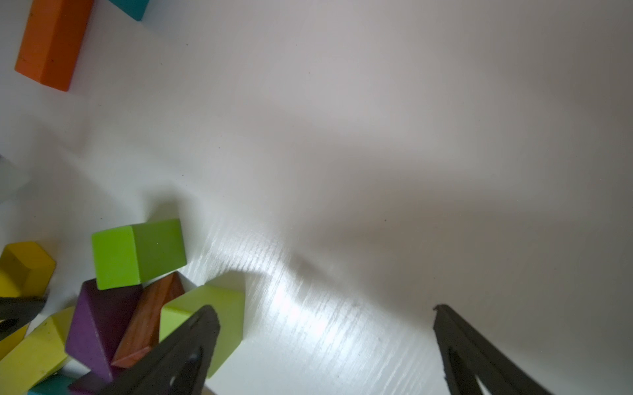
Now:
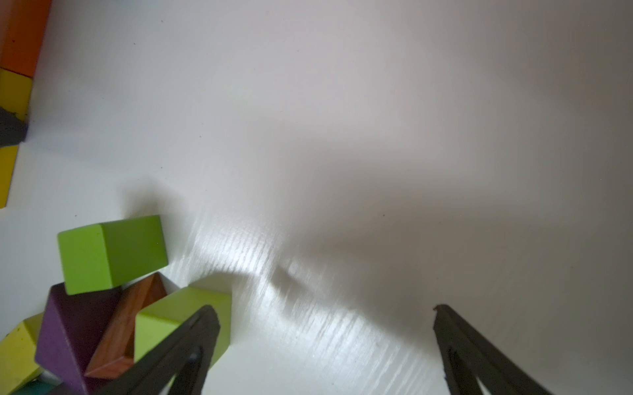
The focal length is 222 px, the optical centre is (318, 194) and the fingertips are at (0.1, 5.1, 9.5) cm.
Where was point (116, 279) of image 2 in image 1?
[143, 276]
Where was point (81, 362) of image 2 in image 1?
[108, 352]
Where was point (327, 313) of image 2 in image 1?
[334, 309]
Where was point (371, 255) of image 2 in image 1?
[375, 255]
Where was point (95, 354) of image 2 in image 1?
[120, 345]
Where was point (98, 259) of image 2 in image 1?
[128, 257]
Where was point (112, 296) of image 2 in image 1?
[132, 294]
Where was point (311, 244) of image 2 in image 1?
[320, 241]
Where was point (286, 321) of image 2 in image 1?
[296, 317]
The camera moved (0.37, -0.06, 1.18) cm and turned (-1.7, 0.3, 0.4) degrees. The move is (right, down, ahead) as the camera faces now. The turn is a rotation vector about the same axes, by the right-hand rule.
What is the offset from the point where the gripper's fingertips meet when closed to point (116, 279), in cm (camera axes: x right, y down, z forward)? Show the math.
Match in image 1: (143, 276)
Lens distortion: small
With the camera's turn undone = (143, 276) rotated by (1.7, -0.3, -0.4) degrees = (144, 270)
Shift in x = 144 - 116 = 28 px
Pixels from centre = 144 - 318 = -174 px
Depth = (focal length * move right - pixels from centre * move ahead) / shift = (222 * 0.37 - (-174) * 1.18) / 28 = (82.14 - (-205.32)) / 28 = 287.46 / 28 = 10.3 cm
Right of the camera ≈ -9.4 cm
Down from the camera ≈ 3.6 cm
Offset = (right, down, depth) - fingertips = (-9.4, 3.6, 10.3) - (0.1, 5.1, 9.5) = (-9.5, -1.5, 0.8) cm
Would the fingertips close on that exact spot? no
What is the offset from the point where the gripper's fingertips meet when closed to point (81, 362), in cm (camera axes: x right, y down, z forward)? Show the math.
Match in image 1: (108, 352)
Lens distortion: small
With the camera's turn undone = (108, 352) rotated by (1.7, -0.3, -0.4) degrees = (111, 344)
Shift in x = 111 - 81 = 30 px
Pixels from centre = 111 - 318 = -207 px
Depth = (focal length * move right - pixels from centre * move ahead) / shift = (222 * 0.37 - (-207) * 1.18) / 30 = (82.14 - (-244.26)) / 30 = 326.4 / 30 = 10.9 cm
Right of the camera ≈ -11.6 cm
Down from the camera ≈ 7.7 cm
Offset = (right, down, depth) - fingertips = (-11.6, 7.7, 10.9) - (0.1, 5.1, 9.5) = (-11.7, 2.6, 1.4) cm
Would the fingertips close on that exact spot? no
